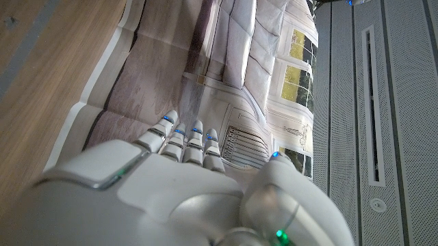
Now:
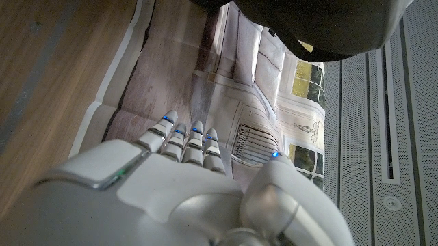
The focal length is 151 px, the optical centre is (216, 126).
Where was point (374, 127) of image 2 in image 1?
[360, 131]
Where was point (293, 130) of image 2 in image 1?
[283, 133]
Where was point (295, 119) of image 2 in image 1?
[284, 122]
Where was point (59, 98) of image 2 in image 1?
[38, 98]
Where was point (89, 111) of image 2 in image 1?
[73, 111]
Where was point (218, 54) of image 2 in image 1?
[208, 57]
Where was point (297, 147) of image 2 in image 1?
[286, 150]
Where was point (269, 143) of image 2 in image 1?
[258, 146]
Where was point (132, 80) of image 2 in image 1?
[119, 81]
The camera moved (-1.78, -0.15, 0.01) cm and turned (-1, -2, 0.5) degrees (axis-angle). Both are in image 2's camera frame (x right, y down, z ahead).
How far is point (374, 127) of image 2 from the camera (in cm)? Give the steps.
Match in image 1: (360, 131)
Lens distortion: small
Without the rotation = (360, 131) rotated by (1, 2, -0.5) degrees = (370, 127)
Disparity in x = 370 - 374 = -4 px, too small to triangulate
Estimated depth ≈ 108.9 cm
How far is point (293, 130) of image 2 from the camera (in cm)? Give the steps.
Match in image 1: (283, 133)
Lens distortion: small
Without the rotation = (283, 133) rotated by (1, 2, -0.5) degrees = (289, 130)
Disparity in x = 289 - 293 = -4 px, too small to triangulate
Estimated depth ≈ 64.1 cm
